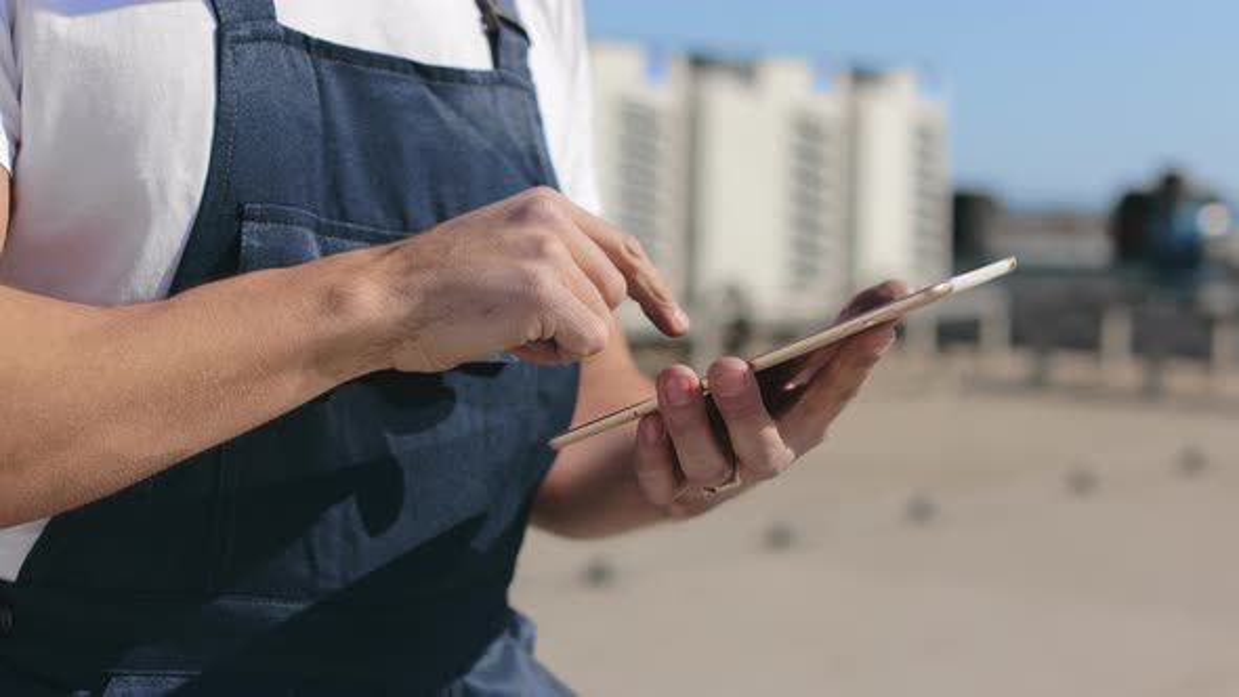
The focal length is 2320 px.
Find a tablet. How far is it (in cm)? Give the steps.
Position in the image: (809, 345)
Opposite edges: (549, 441), (1015, 261)
Size in pixels = √((1015 - 549)² + (441 - 261)²) = 500 px
Physical size ≈ 23.0 cm
Depth = focal length · physical size / size in pixels = 2320 · 23.0 / 500 = 106.7 cm
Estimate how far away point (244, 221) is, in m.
1.07
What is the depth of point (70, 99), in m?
1.03
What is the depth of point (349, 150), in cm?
112.5
